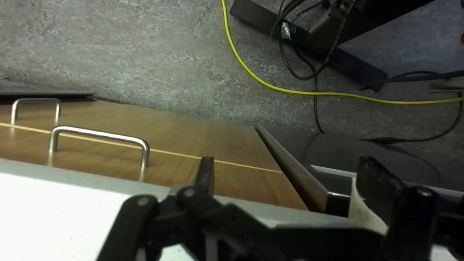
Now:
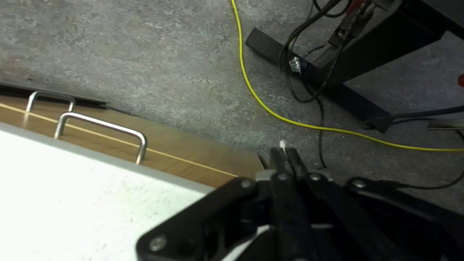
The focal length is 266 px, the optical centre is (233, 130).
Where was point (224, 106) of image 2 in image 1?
[215, 82]
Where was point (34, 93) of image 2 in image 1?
[17, 102]
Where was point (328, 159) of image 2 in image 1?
[324, 123]
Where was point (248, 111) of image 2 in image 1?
[240, 84]
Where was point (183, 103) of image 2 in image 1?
[172, 84]
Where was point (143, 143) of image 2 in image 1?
[145, 149]
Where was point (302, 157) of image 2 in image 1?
[299, 124]
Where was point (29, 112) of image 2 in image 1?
[15, 125]
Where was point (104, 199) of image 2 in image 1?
hidden
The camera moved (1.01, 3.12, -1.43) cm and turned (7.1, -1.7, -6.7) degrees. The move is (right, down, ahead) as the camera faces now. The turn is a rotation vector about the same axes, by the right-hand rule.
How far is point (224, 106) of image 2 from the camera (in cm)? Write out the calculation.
In image 1: (215, 82)
Lens distortion: small
With the camera's turn undone = (215, 82) rotated by (-7.1, 1.7, 6.7) degrees = (227, 114)
Parallax in y = 114 - 106 = 8 px, too small to triangulate
Depth ~ 100.6 cm
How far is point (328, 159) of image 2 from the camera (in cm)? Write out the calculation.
In image 1: (324, 123)
Lens distortion: small
With the camera's turn undone = (324, 123) rotated by (-7.1, 1.7, 6.7) degrees = (332, 167)
Parallax in y = 167 - 159 = 8 px, too small to triangulate
Depth ~ 99.1 cm
